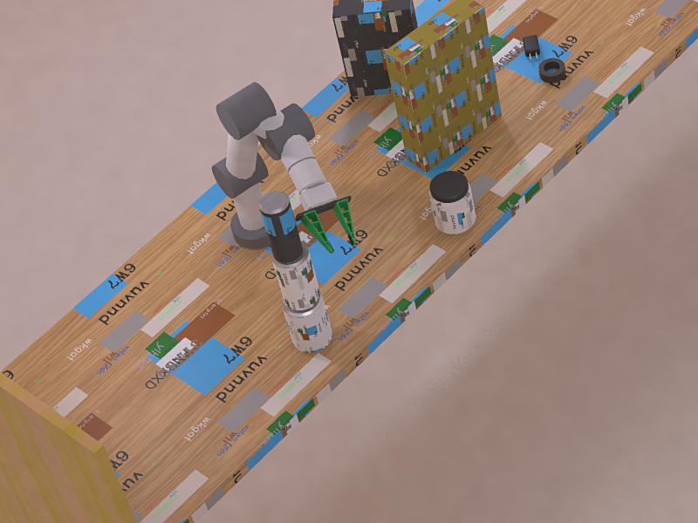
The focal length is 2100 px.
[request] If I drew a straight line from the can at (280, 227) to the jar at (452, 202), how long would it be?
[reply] 0.43 m
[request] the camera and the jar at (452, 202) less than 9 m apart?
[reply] yes
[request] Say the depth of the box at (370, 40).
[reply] 4.09 m
